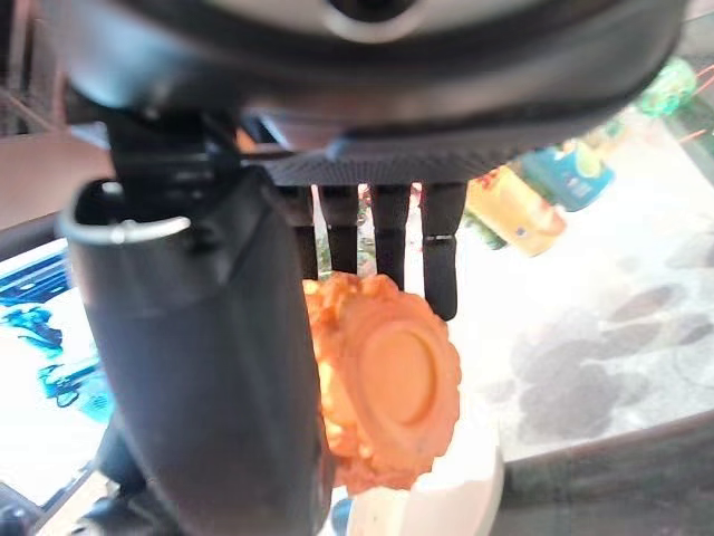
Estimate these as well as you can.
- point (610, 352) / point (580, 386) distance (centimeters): 4.1
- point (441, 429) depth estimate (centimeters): 11.9
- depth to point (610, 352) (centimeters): 30.2
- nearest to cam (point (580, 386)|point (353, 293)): point (353, 293)
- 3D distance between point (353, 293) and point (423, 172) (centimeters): 5.2
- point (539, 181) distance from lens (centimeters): 38.2
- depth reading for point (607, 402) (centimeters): 28.3
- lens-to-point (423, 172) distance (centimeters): 8.1
